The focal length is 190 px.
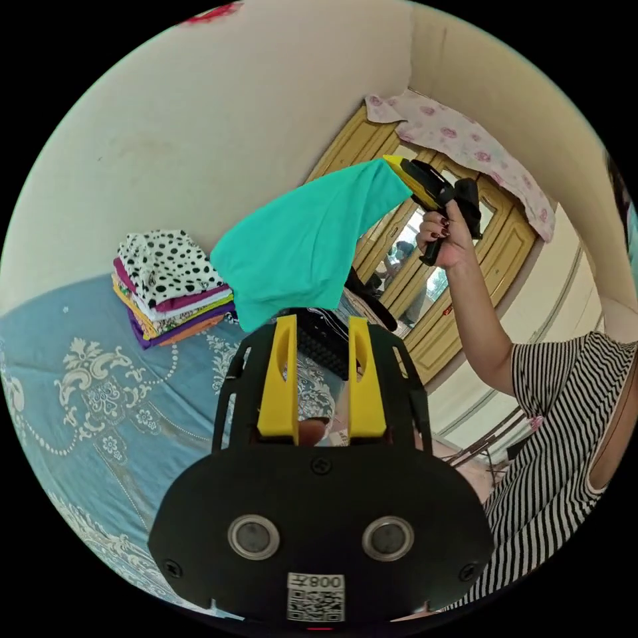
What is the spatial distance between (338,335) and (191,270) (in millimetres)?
582

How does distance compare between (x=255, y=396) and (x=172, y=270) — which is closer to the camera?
(x=255, y=396)

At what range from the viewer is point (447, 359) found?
1.33 metres

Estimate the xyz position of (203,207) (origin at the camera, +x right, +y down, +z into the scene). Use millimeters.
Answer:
(-576, -558, 682)

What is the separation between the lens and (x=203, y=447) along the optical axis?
0.991 ft

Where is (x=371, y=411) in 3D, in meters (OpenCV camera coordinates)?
(0.019, 0.034, 0.067)

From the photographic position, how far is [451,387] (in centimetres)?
131.6

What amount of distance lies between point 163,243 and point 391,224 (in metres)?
1.27

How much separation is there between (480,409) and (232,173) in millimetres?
2593

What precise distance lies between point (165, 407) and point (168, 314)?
233 millimetres

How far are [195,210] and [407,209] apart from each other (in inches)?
49.84

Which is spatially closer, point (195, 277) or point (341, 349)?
point (195, 277)

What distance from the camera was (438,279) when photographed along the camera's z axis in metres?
1.20

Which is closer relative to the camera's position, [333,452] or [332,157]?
[333,452]

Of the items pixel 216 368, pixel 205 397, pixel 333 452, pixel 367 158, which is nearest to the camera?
pixel 333 452

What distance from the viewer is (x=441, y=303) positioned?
3.994 ft

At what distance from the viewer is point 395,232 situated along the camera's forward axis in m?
1.14

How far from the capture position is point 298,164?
996mm

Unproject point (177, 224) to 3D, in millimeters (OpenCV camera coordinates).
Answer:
(-660, -444, 619)

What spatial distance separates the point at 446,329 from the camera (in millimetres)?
1258

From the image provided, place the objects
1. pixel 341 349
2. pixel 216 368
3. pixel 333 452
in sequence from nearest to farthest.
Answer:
pixel 333 452, pixel 216 368, pixel 341 349

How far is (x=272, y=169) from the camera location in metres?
0.87

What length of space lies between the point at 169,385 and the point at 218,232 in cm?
88.2
